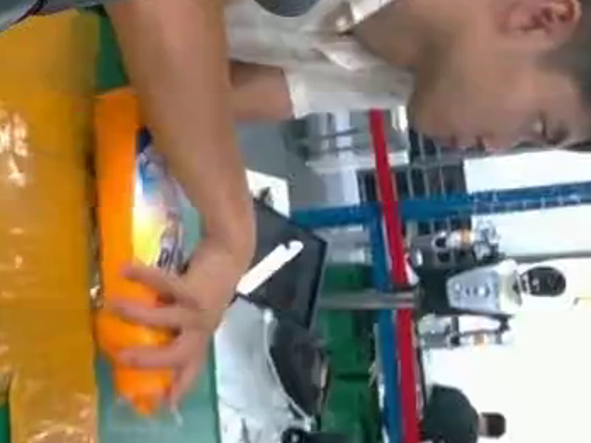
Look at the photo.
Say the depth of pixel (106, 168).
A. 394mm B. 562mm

B. 562mm

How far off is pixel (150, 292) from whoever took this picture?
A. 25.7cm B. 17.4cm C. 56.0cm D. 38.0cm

C. 56.0cm

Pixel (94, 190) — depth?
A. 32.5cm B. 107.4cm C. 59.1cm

C. 59.1cm

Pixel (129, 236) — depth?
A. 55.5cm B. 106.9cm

A. 55.5cm

